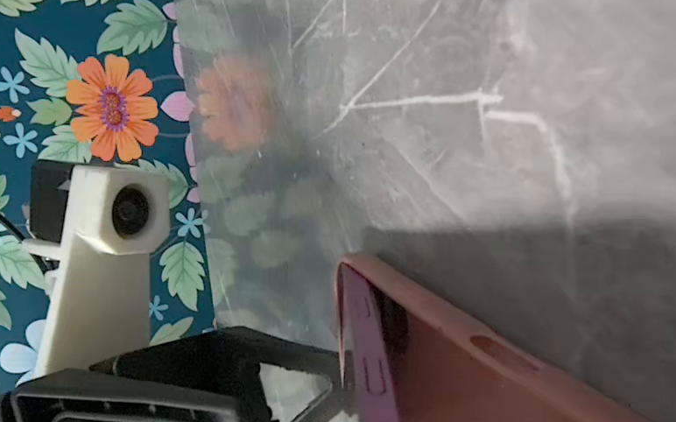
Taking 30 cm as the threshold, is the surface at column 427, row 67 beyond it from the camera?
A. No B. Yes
A

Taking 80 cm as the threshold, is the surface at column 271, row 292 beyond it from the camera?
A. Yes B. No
B

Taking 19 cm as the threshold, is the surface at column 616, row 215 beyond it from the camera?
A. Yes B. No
B

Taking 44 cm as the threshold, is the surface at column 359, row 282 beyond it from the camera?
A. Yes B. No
B

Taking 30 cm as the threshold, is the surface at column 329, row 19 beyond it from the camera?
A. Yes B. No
B

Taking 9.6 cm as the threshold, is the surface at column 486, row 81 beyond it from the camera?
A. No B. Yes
B

